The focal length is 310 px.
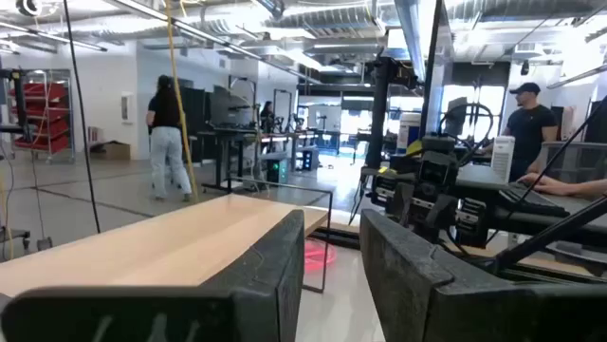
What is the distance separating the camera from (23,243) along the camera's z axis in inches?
95.68

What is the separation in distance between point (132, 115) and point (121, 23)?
1.549 m

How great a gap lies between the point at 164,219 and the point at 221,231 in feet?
0.291

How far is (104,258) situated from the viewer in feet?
0.977

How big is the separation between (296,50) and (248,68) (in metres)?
0.880

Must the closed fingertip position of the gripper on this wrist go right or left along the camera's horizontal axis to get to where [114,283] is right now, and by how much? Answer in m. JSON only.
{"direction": "left", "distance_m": 0.170}

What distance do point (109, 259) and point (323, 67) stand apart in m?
4.888

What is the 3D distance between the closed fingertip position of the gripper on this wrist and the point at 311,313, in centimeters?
41.5

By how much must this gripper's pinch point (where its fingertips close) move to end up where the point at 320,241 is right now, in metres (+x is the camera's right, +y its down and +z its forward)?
(0.024, 0.148, 0.646)

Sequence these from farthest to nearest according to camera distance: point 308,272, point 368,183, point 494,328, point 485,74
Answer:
point 485,74
point 368,183
point 308,272
point 494,328

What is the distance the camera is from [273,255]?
0.234 feet

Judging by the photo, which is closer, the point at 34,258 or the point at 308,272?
the point at 34,258

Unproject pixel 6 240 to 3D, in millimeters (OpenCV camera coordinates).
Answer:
(-2295, 512, 2328)

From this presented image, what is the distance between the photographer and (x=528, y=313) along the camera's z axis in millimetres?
36

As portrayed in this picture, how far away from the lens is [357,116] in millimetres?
4731

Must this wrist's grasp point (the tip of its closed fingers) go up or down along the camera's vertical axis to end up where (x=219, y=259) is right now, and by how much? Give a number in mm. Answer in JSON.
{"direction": "down", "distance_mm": 69}

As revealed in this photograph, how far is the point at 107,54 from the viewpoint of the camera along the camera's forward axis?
17.873 ft

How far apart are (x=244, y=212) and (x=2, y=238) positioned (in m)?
2.824

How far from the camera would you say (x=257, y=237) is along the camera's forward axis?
1.238 feet

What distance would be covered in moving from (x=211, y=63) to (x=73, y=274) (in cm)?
543.3

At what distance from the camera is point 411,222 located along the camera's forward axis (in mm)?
537

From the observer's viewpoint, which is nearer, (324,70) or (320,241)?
(320,241)

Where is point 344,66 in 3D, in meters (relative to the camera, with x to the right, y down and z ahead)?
(0.612, -1.709, 4.868)

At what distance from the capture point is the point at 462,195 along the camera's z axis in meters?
0.915

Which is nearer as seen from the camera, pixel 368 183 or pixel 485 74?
pixel 368 183

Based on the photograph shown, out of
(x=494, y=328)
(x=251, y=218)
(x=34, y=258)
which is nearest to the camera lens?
(x=494, y=328)

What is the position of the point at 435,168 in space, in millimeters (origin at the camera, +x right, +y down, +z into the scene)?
(235, -9, 556)
